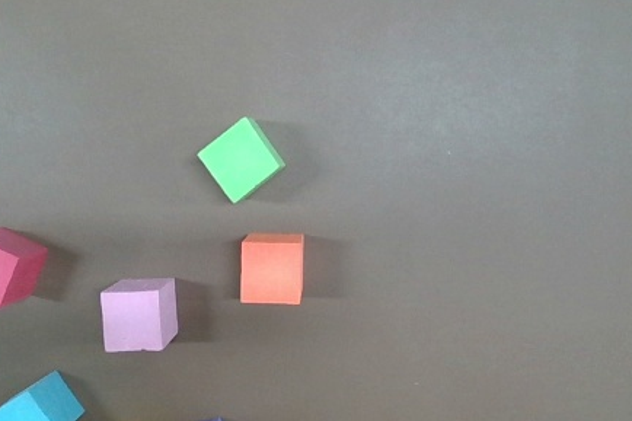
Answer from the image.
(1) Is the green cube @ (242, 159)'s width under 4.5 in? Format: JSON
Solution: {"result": true}
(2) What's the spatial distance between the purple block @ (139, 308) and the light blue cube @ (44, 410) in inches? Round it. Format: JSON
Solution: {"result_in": 6}
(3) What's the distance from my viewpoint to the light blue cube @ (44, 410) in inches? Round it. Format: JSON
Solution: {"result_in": 23}
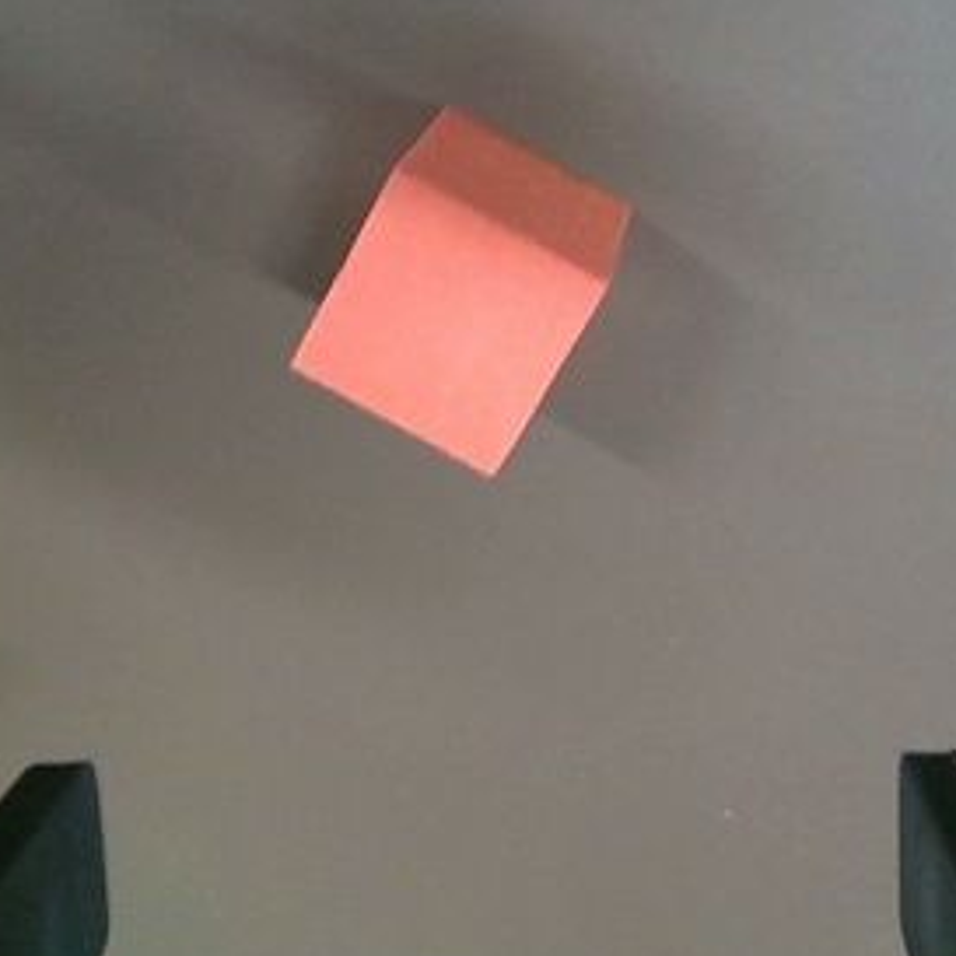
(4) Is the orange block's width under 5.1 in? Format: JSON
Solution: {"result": true}
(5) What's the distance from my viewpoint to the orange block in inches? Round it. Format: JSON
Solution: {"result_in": 13}
